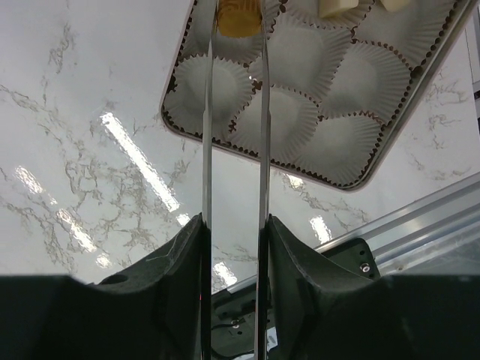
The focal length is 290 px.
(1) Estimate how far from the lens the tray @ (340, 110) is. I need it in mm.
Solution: Roughly 252 mm.
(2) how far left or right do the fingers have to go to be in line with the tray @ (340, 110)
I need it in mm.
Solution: My estimate is 91 mm to the right.
